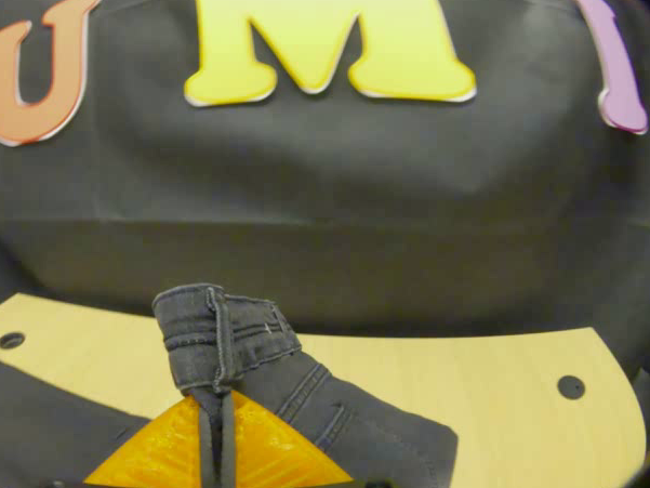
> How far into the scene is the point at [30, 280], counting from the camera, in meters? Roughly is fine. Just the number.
0.53
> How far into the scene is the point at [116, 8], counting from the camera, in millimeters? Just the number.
365
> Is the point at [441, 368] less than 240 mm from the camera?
no
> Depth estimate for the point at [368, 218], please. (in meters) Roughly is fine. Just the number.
0.49
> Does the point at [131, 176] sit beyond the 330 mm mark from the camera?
yes
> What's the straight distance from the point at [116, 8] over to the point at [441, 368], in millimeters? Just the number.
815
